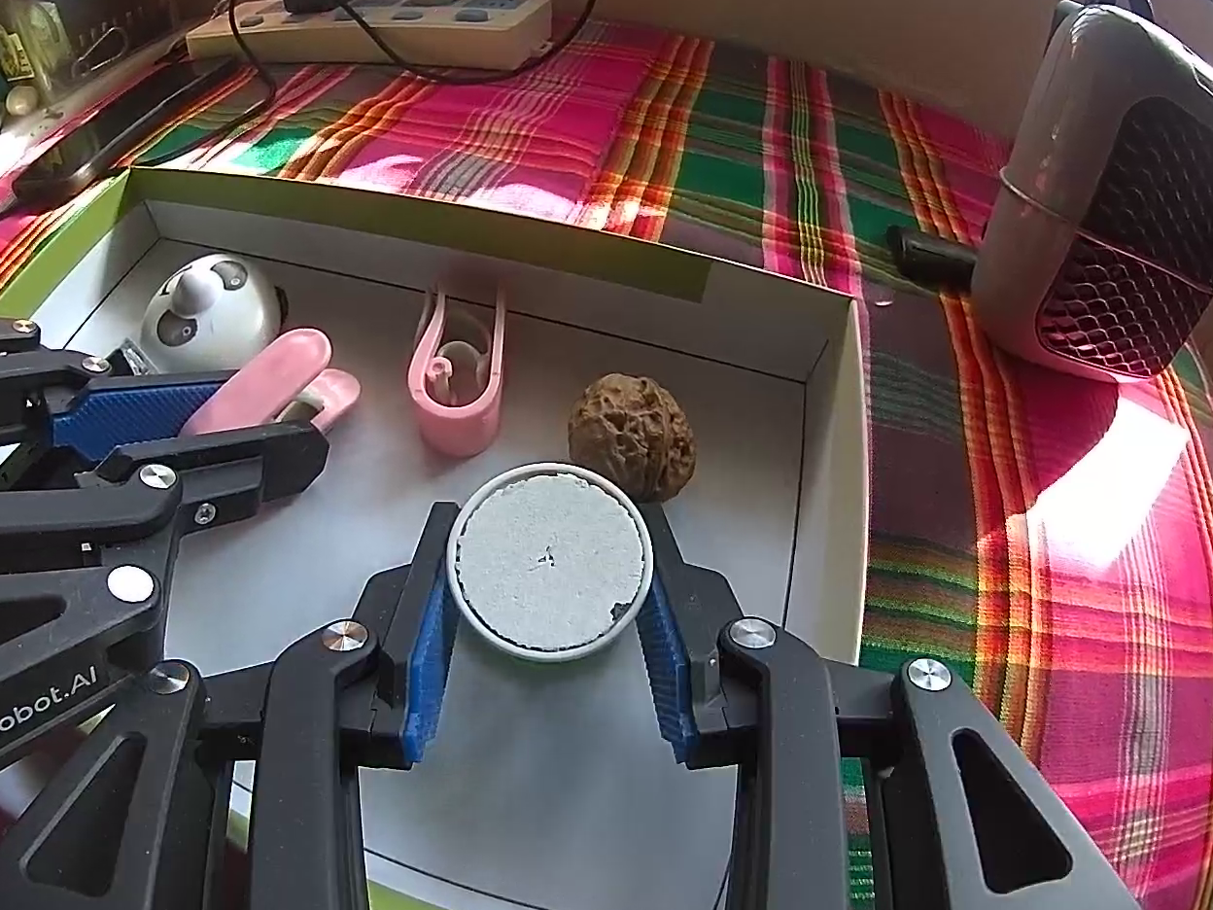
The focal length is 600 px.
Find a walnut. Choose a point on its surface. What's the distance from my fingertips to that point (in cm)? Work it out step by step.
Where the fingertips would meet: at (545, 536), depth ≈ 12.9 cm
Walnut: at (628, 432), depth ≈ 12.0 cm
Ahead = object depth - fingertip depth = 12.0 - 12.9 = -0.9 cm
Right of the fingertips ≈ 1.7 cm
Down from the fingertips ≈ -2.4 cm
Straight-line distance = √(ahead² + right² + down²) = √((-0.9)² + 1.7² + (-2.4)²) = 3.1 cm
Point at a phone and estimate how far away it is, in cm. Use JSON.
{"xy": [87, 156], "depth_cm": 23.5}
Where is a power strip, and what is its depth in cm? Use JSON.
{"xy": [476, 32], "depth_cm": 28.1}
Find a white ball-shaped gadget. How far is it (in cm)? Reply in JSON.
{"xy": [217, 313], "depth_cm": 14.9}
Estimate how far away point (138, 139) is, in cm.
26.0
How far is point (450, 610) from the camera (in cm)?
9.6
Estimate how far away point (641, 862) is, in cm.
8.5
